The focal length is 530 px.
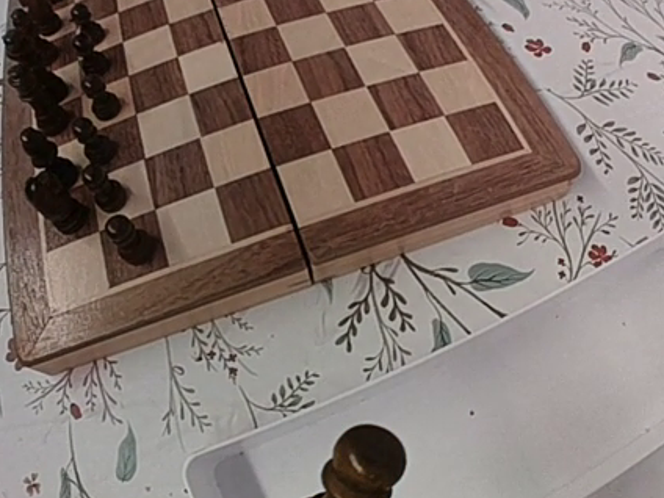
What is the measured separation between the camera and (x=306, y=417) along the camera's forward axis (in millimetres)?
205

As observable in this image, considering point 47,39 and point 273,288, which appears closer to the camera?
point 273,288

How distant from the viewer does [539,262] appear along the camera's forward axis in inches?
9.87

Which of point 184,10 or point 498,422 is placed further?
point 184,10

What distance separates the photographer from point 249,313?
0.805ft

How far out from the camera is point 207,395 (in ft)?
0.76

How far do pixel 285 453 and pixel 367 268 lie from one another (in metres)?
0.09

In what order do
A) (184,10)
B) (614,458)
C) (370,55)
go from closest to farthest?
(614,458)
(370,55)
(184,10)

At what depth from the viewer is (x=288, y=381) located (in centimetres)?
23.3

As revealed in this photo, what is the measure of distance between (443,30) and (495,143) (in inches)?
3.13

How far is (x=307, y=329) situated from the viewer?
0.793 feet

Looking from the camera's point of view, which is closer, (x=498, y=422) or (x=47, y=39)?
(x=498, y=422)

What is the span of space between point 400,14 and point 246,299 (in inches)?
7.17

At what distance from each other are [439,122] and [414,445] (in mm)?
152

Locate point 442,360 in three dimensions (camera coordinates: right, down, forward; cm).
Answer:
(5.0, 5.0, 23.2)

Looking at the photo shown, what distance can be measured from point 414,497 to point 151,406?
4.92 inches

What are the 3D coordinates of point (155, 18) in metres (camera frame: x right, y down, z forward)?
(-0.106, -0.141, 0.292)

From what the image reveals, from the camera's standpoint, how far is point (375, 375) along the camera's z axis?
0.762ft

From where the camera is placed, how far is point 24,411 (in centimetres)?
22.8

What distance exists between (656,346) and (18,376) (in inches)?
12.70

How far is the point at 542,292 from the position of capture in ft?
0.80

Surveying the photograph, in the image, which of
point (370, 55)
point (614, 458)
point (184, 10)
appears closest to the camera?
point (614, 458)

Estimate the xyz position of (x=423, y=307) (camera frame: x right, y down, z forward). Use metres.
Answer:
(0.042, 0.027, 0.244)
